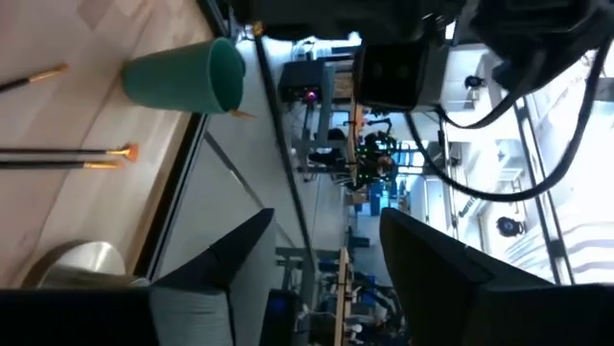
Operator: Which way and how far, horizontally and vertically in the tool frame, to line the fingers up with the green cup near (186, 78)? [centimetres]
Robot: 13.7 to the left, 3.1 up
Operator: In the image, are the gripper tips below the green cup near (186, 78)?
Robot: yes
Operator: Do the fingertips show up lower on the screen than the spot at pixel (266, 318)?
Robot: no
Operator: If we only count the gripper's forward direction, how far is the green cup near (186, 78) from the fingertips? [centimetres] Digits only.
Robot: 24.8
